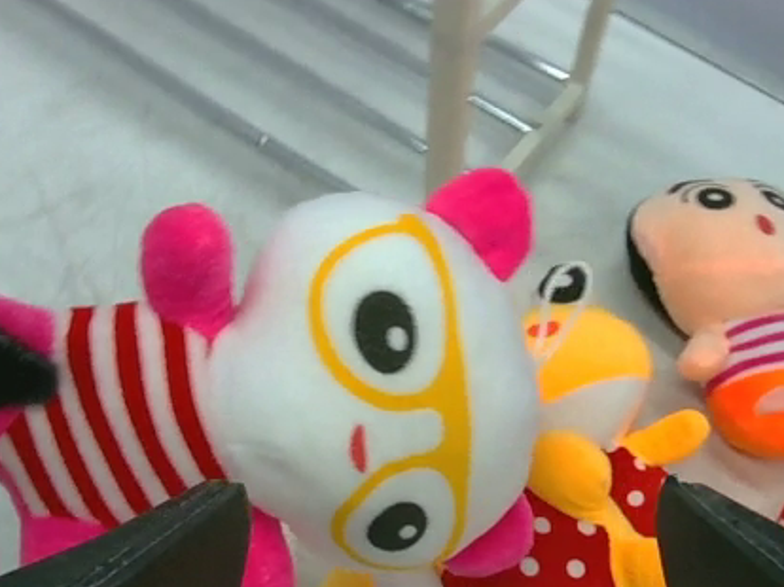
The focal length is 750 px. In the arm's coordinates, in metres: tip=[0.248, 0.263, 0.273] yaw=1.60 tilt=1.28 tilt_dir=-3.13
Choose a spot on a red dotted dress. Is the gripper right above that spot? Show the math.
Red dotted dress: at (580, 576)
Going straight down, the gripper lands at: (426, 575)
Offset right in the picture: about 0.068 m
Offset up in the picture: about 0.014 m
Picture right, in the arm's axes = (cos(yaw), sin(yaw)) = (cos(1.60), sin(1.60)) = (-0.029, 1.000)
Picture up, in the arm's axes = (-sin(yaw), cos(yaw)) = (-1.000, -0.029)
Move = offset right * picture right + offset up * picture up = 0.068 * (-0.029, 1.000) + 0.014 * (-1.000, -0.029) = (-0.016, 0.068) m
New position = tip + move = (0.248, 0.263) + (-0.016, 0.068) = (0.232, 0.331) m
Length of the move = sqrt((-0.016)^2 + 0.068^2) = 0.070 m
Lined up (within 0.02 m)? 0.070 >= 0.02, so no
